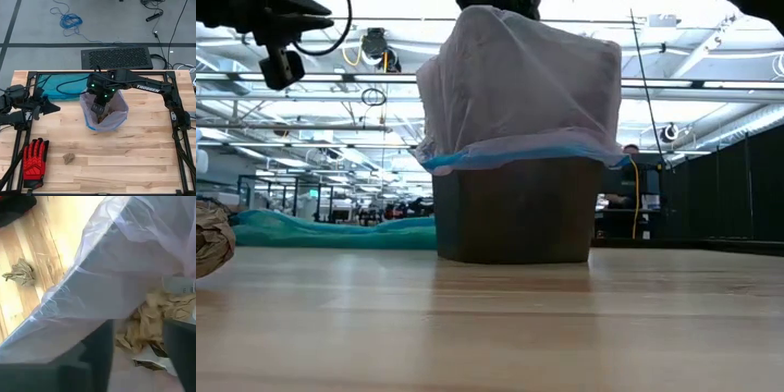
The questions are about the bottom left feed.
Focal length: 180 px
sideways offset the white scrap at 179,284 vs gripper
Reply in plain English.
Should be 5.6 cm right.
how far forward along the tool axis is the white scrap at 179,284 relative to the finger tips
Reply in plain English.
9.4 cm more.
